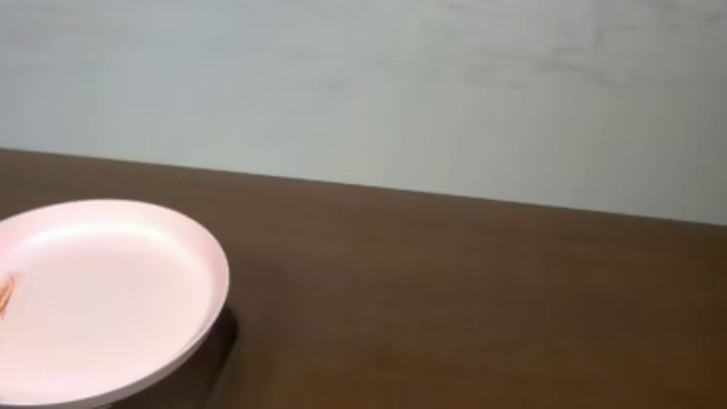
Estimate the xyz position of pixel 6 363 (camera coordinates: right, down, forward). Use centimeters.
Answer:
(-20.5, 9.1, 34.1)

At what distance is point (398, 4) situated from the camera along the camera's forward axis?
56.2cm

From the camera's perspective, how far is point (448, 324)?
1.406ft

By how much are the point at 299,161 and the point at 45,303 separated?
299 millimetres

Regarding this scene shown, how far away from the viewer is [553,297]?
0.47 m

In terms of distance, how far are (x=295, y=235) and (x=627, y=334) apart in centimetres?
26.2

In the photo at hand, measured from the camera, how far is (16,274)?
0.40 metres

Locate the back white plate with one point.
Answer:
(70, 299)

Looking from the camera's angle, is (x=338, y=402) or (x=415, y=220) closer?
(x=338, y=402)

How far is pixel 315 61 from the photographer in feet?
1.93

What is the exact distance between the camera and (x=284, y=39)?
0.58 m

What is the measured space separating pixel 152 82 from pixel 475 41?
1.005 ft

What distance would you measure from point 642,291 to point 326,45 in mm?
337

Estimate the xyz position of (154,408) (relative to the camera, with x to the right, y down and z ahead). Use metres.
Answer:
(-0.114, 0.111, 0.329)

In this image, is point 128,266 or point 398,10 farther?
point 398,10

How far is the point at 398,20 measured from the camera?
22.31 inches

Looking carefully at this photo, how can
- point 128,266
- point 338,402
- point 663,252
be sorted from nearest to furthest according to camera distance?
point 338,402 → point 128,266 → point 663,252

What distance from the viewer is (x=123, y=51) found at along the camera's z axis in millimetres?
597
